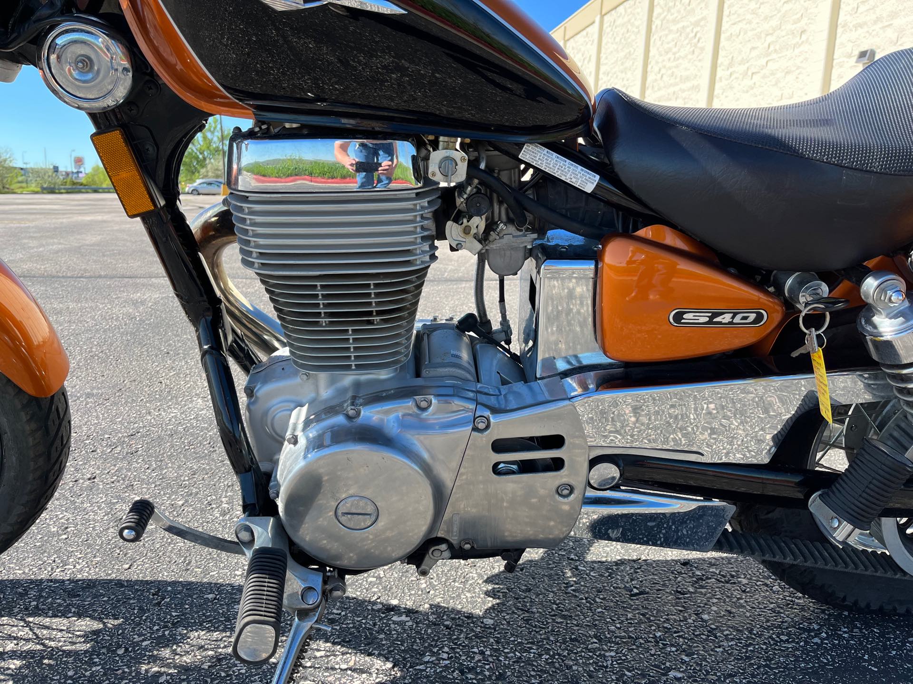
Question: Ignore everything else; how wide is the engine case cover at (373, 472), in meters?
Answer: Best guess: 0.250 metres.

